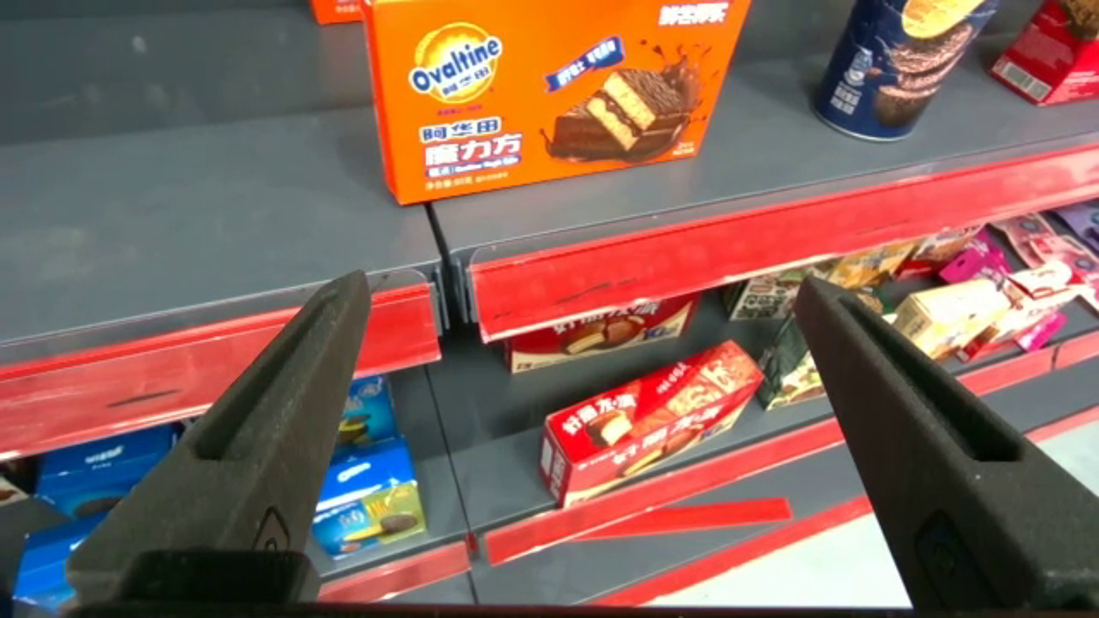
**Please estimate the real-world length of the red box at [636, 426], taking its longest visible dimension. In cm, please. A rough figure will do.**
roughly 25 centimetres

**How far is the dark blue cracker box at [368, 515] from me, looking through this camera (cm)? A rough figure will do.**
roughly 49 centimetres

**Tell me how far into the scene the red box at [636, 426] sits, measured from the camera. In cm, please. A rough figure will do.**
roughly 54 centimetres

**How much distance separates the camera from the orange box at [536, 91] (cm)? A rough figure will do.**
roughly 25 centimetres

